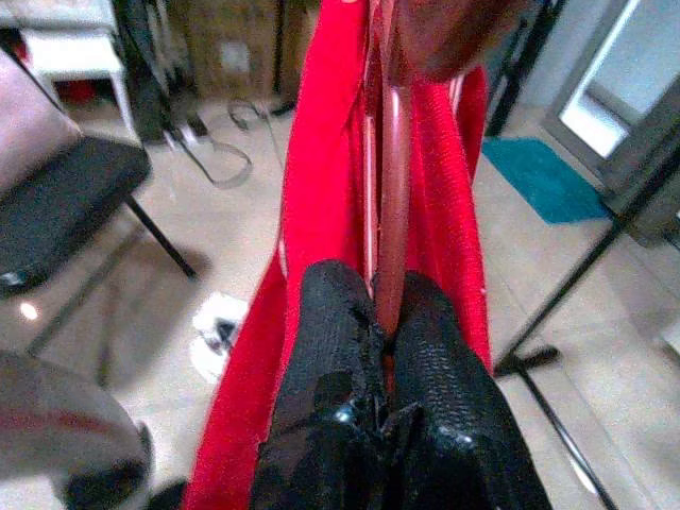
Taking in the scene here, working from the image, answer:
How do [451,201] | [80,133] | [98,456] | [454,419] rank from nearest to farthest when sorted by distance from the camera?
[454,419] → [451,201] → [98,456] → [80,133]

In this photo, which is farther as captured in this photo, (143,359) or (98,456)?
(143,359)

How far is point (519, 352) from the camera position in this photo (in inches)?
37.63

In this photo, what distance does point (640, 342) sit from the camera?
102.0cm

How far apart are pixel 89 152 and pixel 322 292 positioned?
0.923 meters

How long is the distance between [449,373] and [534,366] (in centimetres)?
102.6

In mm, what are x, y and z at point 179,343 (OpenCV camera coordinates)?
(-340, 191, 880)

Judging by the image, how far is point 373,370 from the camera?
63 millimetres

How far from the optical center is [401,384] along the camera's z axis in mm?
64

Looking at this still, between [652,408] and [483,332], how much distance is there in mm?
1098

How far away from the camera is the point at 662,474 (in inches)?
32.87

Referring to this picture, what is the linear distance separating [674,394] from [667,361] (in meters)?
0.089

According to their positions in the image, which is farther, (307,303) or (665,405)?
(665,405)

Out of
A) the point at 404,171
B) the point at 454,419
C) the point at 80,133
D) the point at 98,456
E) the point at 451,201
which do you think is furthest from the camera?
the point at 80,133

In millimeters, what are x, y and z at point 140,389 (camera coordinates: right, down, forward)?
(-396, 270, 828)

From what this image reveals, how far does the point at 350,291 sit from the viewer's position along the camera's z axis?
0.076m

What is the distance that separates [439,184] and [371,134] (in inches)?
0.89

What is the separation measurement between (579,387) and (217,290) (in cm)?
83.4

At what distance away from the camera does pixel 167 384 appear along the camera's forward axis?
2.756 feet

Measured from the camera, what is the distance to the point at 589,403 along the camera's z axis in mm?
918

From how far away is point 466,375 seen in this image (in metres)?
0.062

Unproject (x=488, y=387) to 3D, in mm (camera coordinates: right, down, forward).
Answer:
(21, 20, 62)

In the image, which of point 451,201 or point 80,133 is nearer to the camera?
point 451,201
